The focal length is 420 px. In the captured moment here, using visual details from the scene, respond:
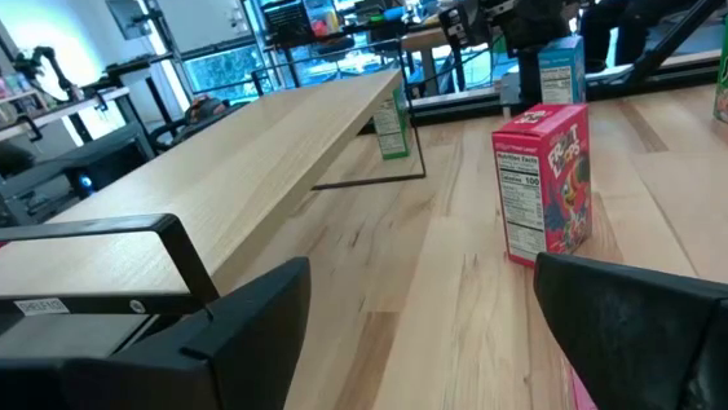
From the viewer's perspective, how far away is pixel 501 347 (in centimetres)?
28.9

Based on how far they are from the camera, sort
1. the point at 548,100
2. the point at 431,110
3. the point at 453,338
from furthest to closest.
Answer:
the point at 431,110 → the point at 548,100 → the point at 453,338

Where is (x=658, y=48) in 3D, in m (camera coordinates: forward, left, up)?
(0.610, -0.449, 0.239)

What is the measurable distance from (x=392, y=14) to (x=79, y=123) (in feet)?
8.134

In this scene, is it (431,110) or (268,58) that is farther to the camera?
(268,58)

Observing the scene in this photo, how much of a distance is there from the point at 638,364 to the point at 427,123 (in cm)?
72.1

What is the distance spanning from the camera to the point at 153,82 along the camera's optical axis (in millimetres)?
3372

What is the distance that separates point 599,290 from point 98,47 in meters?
4.611

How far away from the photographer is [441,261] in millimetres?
393

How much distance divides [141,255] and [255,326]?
0.173 meters

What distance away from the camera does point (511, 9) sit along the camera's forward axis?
0.495m

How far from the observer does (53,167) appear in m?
2.954

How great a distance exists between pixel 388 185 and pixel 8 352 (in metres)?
2.341

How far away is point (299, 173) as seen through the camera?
26.7 centimetres

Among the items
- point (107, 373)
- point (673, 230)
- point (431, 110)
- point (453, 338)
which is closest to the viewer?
point (107, 373)

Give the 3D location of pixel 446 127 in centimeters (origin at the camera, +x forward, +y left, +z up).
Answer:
(72.0, -14.4, 13.5)

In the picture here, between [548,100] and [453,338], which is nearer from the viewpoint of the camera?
[453,338]

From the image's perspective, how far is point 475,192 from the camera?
0.492 metres

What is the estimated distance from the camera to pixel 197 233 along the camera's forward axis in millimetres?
227

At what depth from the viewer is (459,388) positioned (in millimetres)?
269

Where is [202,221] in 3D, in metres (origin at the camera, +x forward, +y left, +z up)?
(0.238, 0.090, -0.009)

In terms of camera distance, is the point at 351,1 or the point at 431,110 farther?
the point at 351,1

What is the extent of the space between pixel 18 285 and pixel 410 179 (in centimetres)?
43.2
